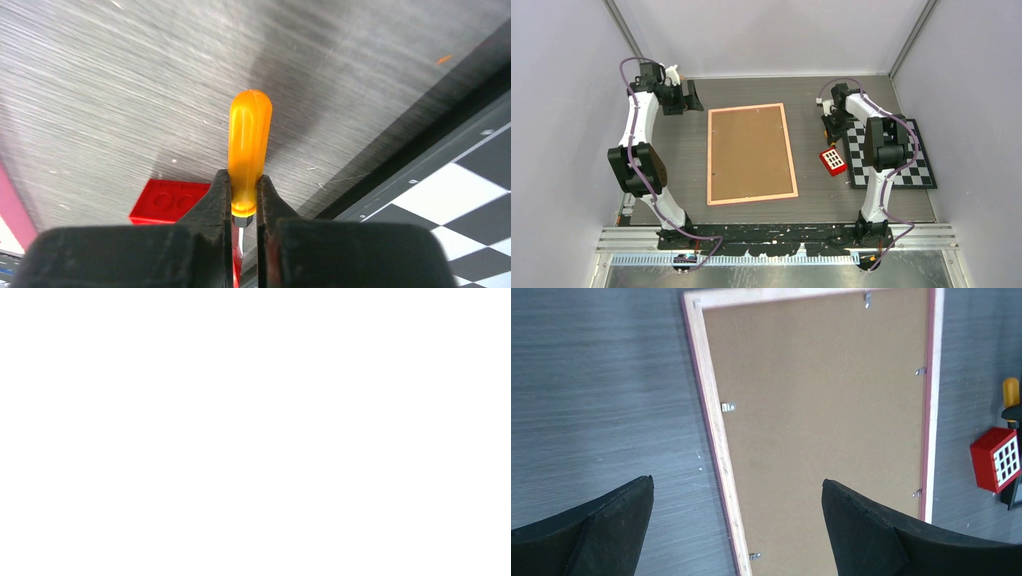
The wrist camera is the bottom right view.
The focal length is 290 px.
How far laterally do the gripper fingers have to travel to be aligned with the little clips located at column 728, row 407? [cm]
left by 1.1 cm
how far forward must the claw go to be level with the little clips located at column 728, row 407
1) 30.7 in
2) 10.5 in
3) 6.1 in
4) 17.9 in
3)
